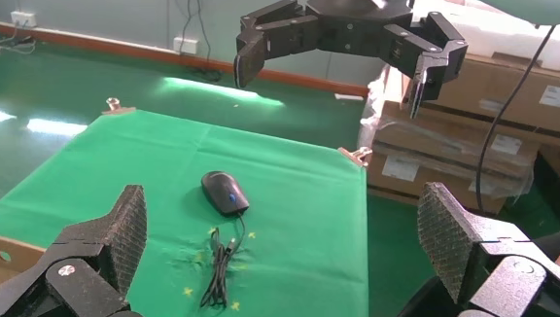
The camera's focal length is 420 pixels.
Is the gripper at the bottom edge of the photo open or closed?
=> It is open.
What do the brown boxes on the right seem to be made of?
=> Cardboard
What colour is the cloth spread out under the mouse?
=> The cloth is green.
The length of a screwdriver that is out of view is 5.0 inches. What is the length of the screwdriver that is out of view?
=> The screwdriver is 5.0 inches long.
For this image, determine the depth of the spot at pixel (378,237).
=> Looks like 1.818 m.
